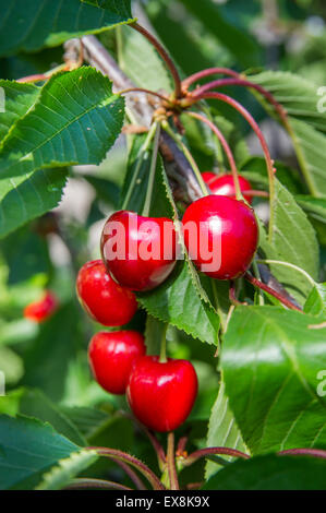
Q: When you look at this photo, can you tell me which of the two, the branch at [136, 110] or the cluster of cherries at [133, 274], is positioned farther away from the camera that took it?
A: the branch
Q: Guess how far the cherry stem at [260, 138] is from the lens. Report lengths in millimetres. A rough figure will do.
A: 261 mm
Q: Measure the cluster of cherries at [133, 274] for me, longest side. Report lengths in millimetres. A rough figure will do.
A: 73 mm
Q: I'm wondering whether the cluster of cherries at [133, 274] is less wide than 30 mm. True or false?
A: false
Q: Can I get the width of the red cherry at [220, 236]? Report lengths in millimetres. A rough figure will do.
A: 25 mm
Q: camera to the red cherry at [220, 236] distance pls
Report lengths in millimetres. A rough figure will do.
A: 225 mm
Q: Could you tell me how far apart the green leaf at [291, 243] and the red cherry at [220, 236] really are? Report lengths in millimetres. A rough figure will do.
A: 51 mm
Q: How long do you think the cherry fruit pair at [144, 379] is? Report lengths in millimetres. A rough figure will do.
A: 38 mm
